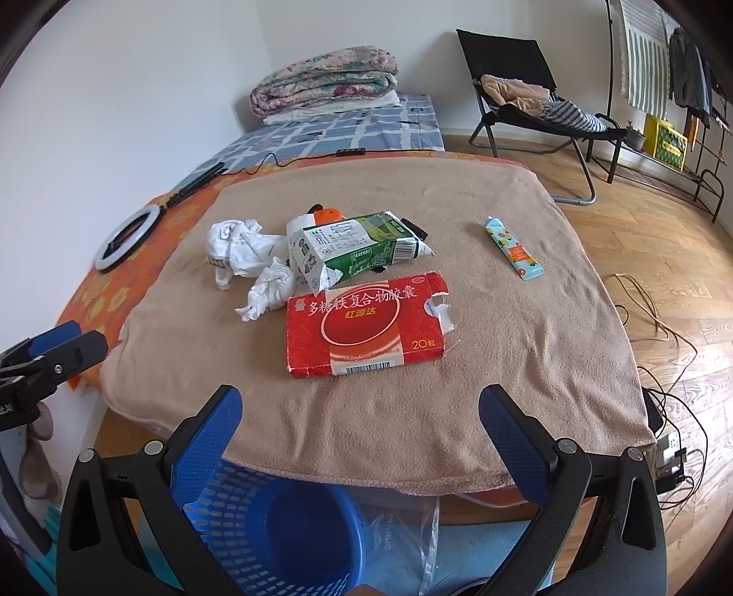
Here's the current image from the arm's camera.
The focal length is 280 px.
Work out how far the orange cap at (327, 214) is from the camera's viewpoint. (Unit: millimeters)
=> I'd estimate 371 millimeters.
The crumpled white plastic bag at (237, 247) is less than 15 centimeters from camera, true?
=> no
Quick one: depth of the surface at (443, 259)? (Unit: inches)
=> It's roughly 12.5 inches from the lens.
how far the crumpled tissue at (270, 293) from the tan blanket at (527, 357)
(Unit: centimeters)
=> That's roughly 26.2 centimeters.
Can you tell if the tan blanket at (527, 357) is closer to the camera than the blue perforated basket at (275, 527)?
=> yes
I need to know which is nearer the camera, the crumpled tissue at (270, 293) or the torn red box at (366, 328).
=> It looks like the torn red box is nearer.
